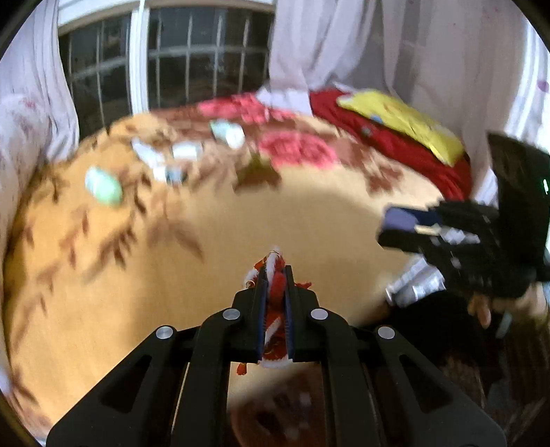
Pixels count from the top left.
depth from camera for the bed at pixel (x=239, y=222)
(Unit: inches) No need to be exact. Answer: 11 inches.
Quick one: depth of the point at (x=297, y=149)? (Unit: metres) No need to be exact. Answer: It's about 0.48 metres away.
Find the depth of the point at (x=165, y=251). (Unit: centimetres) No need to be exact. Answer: 23 centimetres, roughly.
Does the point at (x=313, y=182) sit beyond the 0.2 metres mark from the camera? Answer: yes
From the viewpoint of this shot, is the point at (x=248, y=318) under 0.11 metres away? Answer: yes
